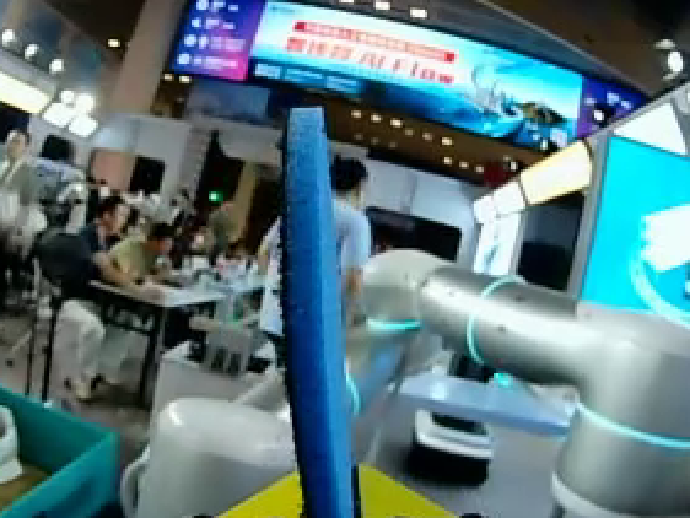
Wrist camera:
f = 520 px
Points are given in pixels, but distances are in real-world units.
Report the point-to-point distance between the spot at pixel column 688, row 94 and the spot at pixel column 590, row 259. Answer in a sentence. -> The 3D distance between the spot at pixel column 688, row 94 and the spot at pixel column 590, row 259 comes to 9 feet.
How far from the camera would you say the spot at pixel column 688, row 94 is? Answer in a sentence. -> In camera coordinates, the spot at pixel column 688, row 94 has a depth of 11 feet.
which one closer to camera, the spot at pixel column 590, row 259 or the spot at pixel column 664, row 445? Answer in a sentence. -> Of the spot at pixel column 590, row 259 and the spot at pixel column 664, row 445, the one in front from the camera's view is the spot at pixel column 664, row 445.
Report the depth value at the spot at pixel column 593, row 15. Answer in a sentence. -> The camera's distance to the spot at pixel column 593, row 15 comes out to 15 feet.
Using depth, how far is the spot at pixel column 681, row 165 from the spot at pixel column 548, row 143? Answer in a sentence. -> The direct distance between the spot at pixel column 681, row 165 and the spot at pixel column 548, row 143 works out to 16 feet.
